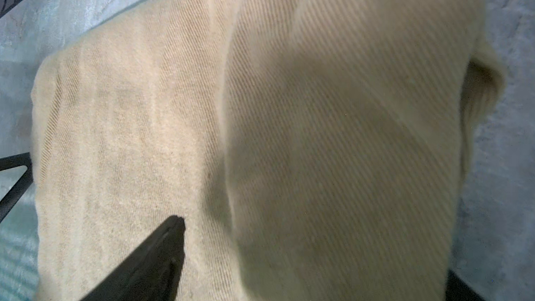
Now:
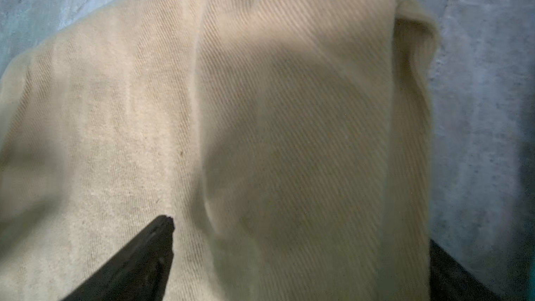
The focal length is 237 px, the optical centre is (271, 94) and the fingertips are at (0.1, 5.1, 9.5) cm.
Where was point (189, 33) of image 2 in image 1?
[217, 47]
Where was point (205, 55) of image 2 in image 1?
[234, 78]
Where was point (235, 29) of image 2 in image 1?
[269, 53]
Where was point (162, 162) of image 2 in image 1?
[188, 180]
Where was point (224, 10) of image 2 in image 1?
[257, 31]
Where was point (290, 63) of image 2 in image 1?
[333, 100]
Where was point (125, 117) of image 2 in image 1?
[151, 129]
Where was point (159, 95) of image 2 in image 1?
[186, 110]
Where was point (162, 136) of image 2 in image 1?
[189, 153]
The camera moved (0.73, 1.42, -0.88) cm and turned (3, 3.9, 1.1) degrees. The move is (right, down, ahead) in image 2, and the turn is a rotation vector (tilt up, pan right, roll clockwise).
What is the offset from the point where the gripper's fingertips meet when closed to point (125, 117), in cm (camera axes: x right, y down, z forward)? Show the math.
Match in image 1: (151, 129)
Lens distortion: small
Without the rotation = (151, 129) rotated by (-3, -3.9, -1.1) degrees = (130, 146)
Disparity in y = 146 - 117 = 29 px
Pixels from centre = 146 - 94 = 52 px
Depth = (focal length × move down - pixels from centre × move ahead) / disparity = (237 × 1.42 - 52 × (-0.88)) / 29 = (336.54 - (-45.76)) / 29 = 382.3 / 29 = 13.2 cm
Right of the camera = (x - centre x) × depth / focal length = (125 - 271) × 13.2 / 237 = -8.1 cm
Down from the camera = (y - centre y) × depth / focal length = (117 - 94) × 13.2 / 237 = 1.3 cm
From the fingertips = (right, down, depth) - fingertips = (-8.1, 1.3, 13.2) - (0.1, 5.1, 9.5) = (-8.2, -3.8, 3.7) cm
Between the fingers? no
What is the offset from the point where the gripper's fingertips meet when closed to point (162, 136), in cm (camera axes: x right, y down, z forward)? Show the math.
Match in image 1: (189, 153)
Lens distortion: small
Without the rotation = (189, 153) rotated by (-3, -3.9, -1.1) degrees = (170, 170)
Disparity in y = 170 - 136 = 34 px
Pixels from centre = 170 - 94 = 76 px
Depth = (focal length × move down - pixels from centre × move ahead) / disparity = (237 × 1.42 - 76 × (-0.88)) / 34 = (336.54 - (-66.88)) / 34 = 403.42 / 34 = 11.9 cm
Right of the camera = (x - centre x) × depth / focal length = (162 - 271) × 11.9 / 237 = -5.5 cm
Down from the camera = (y - centre y) × depth / focal length = (136 - 94) × 11.9 / 237 = 2.1 cm
From the fingertips = (right, down, depth) - fingertips = (-5.5, 2.1, 11.9) - (0.1, 5.1, 9.5) = (-5.6, -3.0, 2.4) cm
Between the fingers? no
